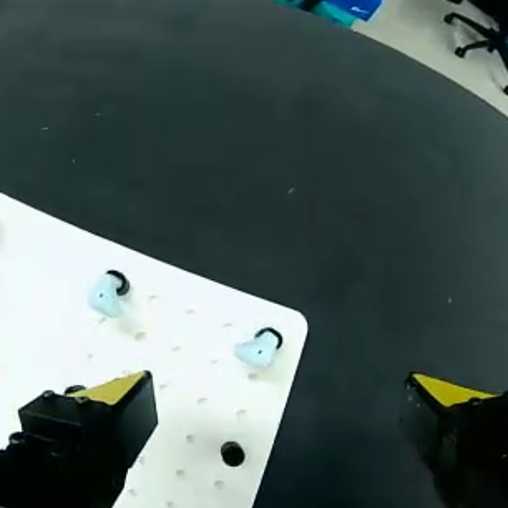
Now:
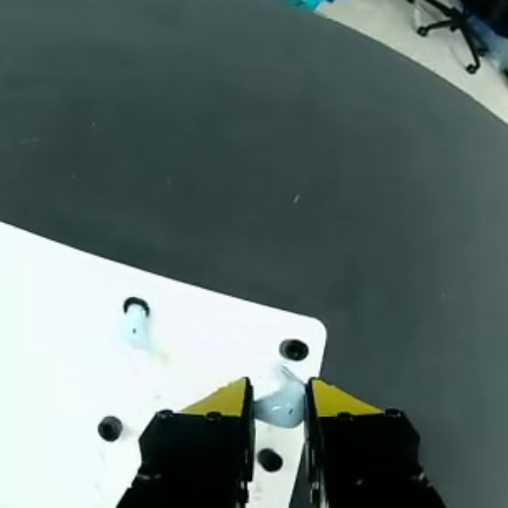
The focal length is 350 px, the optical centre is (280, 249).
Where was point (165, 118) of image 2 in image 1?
[167, 112]
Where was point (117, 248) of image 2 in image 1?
[108, 227]
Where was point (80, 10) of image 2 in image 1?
[100, 15]
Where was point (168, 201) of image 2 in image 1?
[161, 187]
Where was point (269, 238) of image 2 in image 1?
[257, 227]
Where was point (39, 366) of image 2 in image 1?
[22, 328]
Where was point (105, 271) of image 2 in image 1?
[92, 246]
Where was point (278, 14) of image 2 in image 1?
[288, 19]
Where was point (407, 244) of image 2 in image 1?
[407, 245]
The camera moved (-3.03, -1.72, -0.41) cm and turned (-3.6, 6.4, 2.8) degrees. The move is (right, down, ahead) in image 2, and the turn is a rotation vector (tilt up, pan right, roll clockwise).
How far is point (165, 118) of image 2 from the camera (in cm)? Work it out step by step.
Same point in image 1: (167, 112)
Lens distortion: too large to triangulate
Depth by eye ≈ 19.7 cm
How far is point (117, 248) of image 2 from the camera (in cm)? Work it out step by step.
Same point in image 1: (108, 227)
Lens distortion: too large to triangulate
Depth by eye ≈ 17.0 cm
